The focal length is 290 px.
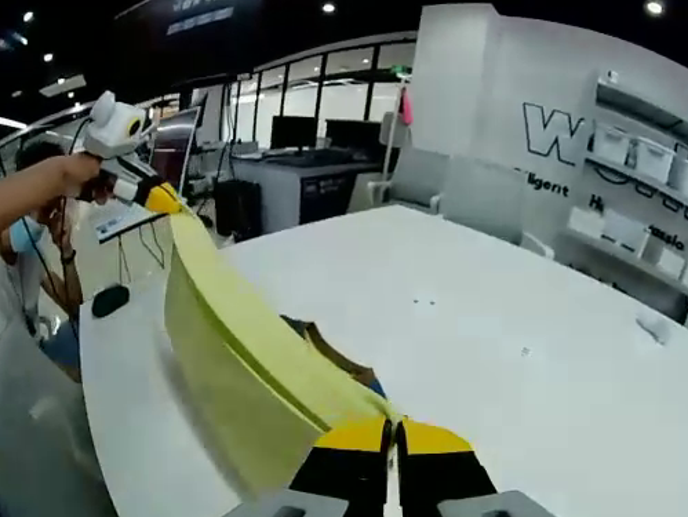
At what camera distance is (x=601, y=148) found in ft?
4.032

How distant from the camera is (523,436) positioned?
0.261m

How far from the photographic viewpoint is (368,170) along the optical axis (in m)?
2.571

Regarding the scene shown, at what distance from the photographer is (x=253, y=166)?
2.574 metres

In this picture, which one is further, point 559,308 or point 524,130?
point 524,130

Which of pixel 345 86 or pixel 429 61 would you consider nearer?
pixel 429 61

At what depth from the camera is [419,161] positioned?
2.390m

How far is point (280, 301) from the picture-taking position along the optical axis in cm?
52.4

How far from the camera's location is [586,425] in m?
0.251

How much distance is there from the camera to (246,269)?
625mm

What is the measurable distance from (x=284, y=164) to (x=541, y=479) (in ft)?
8.020

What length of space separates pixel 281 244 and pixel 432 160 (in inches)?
76.96

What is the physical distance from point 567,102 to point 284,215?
2.630 metres

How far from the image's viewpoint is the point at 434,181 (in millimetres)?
2312

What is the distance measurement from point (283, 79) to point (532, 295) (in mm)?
5514

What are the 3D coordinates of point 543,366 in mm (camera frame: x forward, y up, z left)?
(374, -174, -326)

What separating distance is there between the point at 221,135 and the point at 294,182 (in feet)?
16.317

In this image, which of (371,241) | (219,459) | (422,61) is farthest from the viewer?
(422,61)

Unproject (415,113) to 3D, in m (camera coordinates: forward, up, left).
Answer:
(2.408, 1.357, -0.614)

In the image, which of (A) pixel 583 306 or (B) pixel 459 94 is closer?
(A) pixel 583 306

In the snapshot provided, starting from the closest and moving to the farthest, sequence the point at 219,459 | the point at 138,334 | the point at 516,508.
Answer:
1. the point at 516,508
2. the point at 219,459
3. the point at 138,334

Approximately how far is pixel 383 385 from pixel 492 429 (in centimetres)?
15.5

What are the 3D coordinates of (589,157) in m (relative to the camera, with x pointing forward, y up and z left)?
(1.267, 0.693, -1.492)
